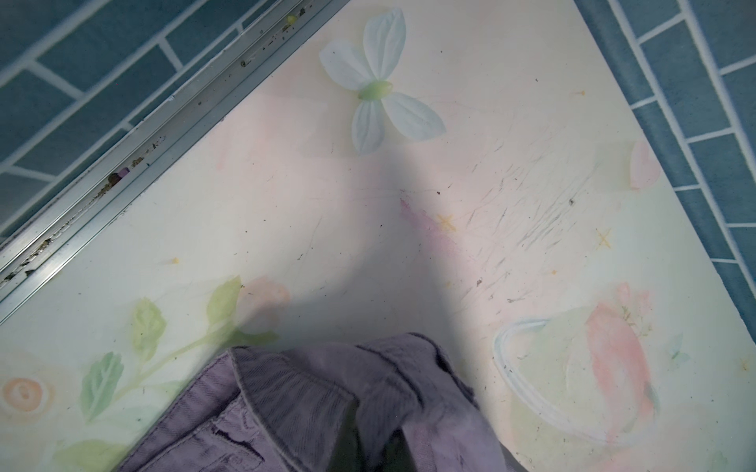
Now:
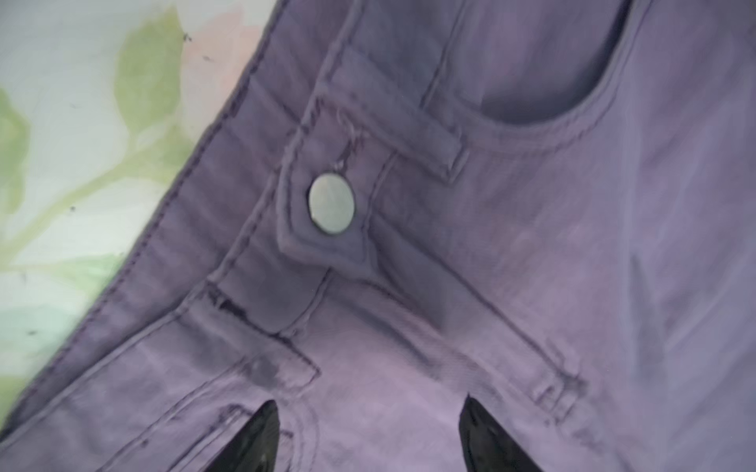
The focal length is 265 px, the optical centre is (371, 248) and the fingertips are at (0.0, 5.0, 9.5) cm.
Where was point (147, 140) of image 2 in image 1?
[217, 327]
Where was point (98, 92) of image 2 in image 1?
[199, 308]
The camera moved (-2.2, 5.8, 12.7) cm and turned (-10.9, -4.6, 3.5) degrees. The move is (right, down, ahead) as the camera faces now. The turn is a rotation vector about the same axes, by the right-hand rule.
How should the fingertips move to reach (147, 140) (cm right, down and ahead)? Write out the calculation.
Match in image 1: (217, 327)
Lens distortion: small, but non-square pixels can throw off triangulation
Depth by eye ≈ 9.1 cm
Right of the camera ≈ -7.6 cm
Down from the camera ≈ -3.5 cm
Offset = (right, down, depth) − fingertips = (-7.6, -3.5, 9.1) − (0.0, 5.0, 9.5) = (-7.6, -8.5, -0.4) cm
Is that point where the fingertips would close? no
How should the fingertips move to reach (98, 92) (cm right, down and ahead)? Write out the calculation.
Match in image 1: (199, 308)
Lens distortion: small, but non-square pixels can throw off triangulation
Depth by eye ≈ 8.6 cm
Right of the camera ≈ -8.8 cm
Down from the camera ≈ -4.8 cm
Offset = (right, down, depth) − fingertips = (-8.8, -4.8, 8.6) − (0.0, 5.0, 9.5) = (-8.8, -9.8, -0.9) cm
Is that point where the fingertips would close? no
